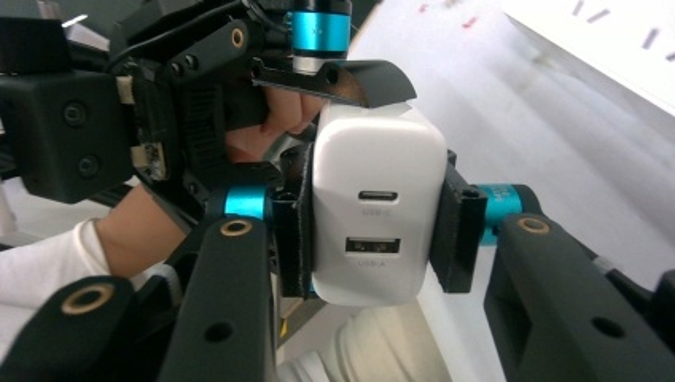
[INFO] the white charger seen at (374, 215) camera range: 7.8 centimeters
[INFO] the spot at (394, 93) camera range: 8.7 centimeters
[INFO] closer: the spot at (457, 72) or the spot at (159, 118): the spot at (159, 118)
